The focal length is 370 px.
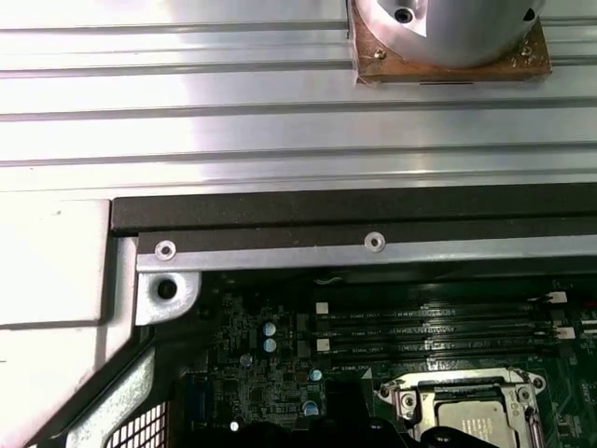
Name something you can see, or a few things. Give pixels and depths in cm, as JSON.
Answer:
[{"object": "case wall", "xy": [354, 245], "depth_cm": 8.9}, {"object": "cpu cover", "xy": [476, 420], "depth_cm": 20.8}]

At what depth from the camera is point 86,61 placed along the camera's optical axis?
0.968ft

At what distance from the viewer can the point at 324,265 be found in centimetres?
8.8

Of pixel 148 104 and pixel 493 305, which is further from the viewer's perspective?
pixel 148 104

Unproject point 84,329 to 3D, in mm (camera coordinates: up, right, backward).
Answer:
(-23, -49, -84)

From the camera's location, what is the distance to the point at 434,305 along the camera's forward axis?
0.758 ft

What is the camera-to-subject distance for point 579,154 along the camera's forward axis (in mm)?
286

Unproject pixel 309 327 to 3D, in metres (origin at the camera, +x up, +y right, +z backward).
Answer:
(-0.059, 0.006, -0.222)

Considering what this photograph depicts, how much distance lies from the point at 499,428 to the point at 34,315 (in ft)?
0.77

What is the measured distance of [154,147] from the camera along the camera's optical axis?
277 mm

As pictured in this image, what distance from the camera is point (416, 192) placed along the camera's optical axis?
9.1cm

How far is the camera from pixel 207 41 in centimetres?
30.3

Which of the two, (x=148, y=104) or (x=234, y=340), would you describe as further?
(x=148, y=104)

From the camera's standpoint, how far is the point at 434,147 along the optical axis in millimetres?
284

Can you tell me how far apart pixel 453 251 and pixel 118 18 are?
13.53 inches

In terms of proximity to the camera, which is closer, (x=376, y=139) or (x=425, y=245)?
(x=425, y=245)

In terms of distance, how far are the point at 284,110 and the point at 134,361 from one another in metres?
0.23

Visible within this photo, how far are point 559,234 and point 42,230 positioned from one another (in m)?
0.12
